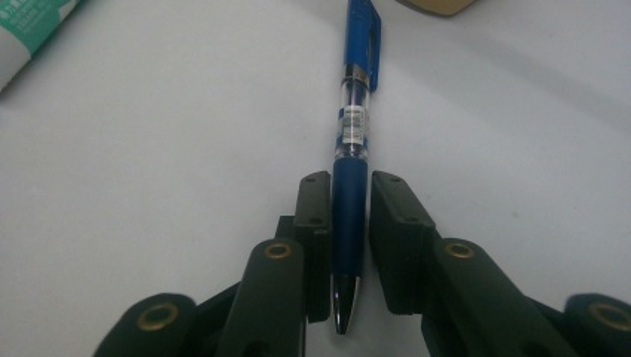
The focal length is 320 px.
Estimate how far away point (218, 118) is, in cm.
13.0
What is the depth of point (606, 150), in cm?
12.1
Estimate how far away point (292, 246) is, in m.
0.07
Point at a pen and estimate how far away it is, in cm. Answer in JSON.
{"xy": [362, 20], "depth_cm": 14.0}
